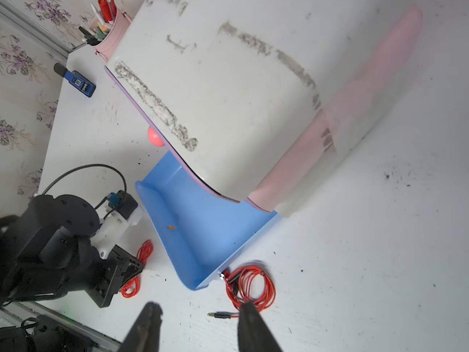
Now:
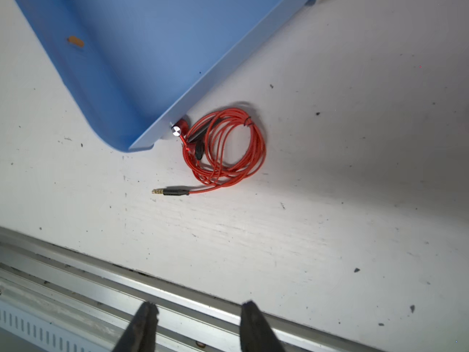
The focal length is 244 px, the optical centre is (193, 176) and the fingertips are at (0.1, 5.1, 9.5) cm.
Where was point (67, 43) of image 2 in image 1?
[167, 228]
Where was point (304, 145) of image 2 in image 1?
[297, 289]
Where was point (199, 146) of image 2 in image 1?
[235, 286]
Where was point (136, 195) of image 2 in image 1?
[197, 316]
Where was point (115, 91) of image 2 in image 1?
[188, 251]
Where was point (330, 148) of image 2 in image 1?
[313, 293]
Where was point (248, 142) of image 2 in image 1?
[264, 285]
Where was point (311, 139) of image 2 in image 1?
[300, 285]
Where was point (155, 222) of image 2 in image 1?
[209, 337]
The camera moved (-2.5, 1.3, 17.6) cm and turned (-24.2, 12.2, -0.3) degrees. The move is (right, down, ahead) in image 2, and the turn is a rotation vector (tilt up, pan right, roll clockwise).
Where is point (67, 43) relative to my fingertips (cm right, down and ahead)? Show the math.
Same point in image 1: (167, 228)
Lens distortion: small, but non-square pixels can throw off triangulation
Estimated depth ≈ 19.5 cm
Right of the camera ≈ -10.1 cm
Down from the camera ≈ -9.9 cm
Offset = (right, down, depth) - fingertips = (-10.1, -9.9, 19.5) - (0.1, 5.1, 9.5) = (-10.2, -15.0, 10.0) cm
If I closed now, would that point be between the fingertips? no
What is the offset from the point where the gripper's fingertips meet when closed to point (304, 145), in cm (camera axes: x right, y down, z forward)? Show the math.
Same point in image 1: (297, 289)
Lens distortion: small
Corrected for the turn = (297, 289) rotated by (24.2, -12.2, 0.3) degrees = (233, 176)
Parallax in x = 233 - 304 = -71 px
Pixels from centre = 233 - 193 = 40 px
Depth = (focal length · move right - pixels from centre · move ahead) / parallax = (244 · (-2.5) - 40 · 17.6) / (-71) = (-610 - 704) / (-71) = -1314 / (-71) = 18.5 cm
Right of the camera ≈ 8.4 cm
Down from the camera ≈ -2.2 cm
Offset = (right, down, depth) - fingertips = (8.4, -2.2, 18.5) - (0.1, 5.1, 9.5) = (8.3, -7.3, 9.0) cm
If I closed now, would that point be between the fingertips? no
